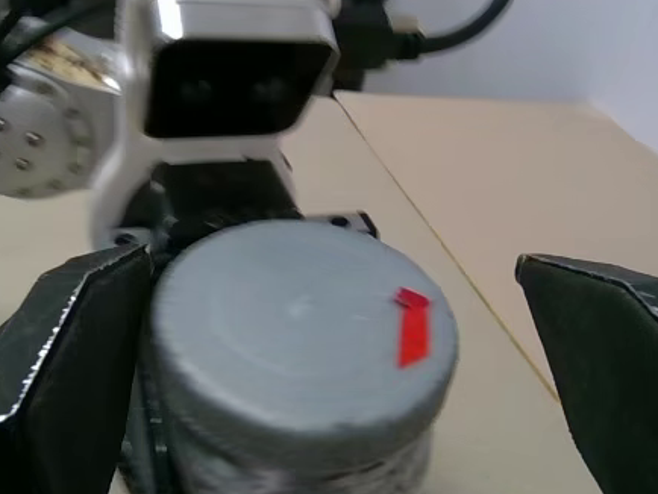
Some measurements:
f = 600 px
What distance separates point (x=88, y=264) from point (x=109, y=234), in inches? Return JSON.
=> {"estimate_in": 4.1}
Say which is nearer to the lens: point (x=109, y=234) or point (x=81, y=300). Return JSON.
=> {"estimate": "point (x=81, y=300)"}
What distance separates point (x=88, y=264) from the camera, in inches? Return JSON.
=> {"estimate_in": 3.0}
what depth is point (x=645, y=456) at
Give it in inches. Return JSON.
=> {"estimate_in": 3.0}
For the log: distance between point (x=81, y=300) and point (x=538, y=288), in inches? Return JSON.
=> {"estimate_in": 2.7}
